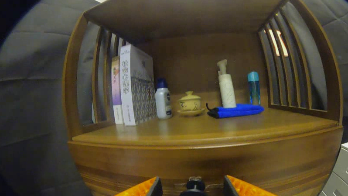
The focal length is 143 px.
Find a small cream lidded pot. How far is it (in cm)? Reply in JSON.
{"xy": [190, 103], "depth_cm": 40.4}
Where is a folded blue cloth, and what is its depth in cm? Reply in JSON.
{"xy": [237, 111], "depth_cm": 35.1}
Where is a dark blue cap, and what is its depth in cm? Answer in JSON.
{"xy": [162, 83], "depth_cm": 39.9}
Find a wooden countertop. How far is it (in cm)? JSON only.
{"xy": [209, 127], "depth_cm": 25.7}
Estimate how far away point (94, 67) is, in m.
0.295
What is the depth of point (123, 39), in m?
0.419
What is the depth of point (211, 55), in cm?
49.3
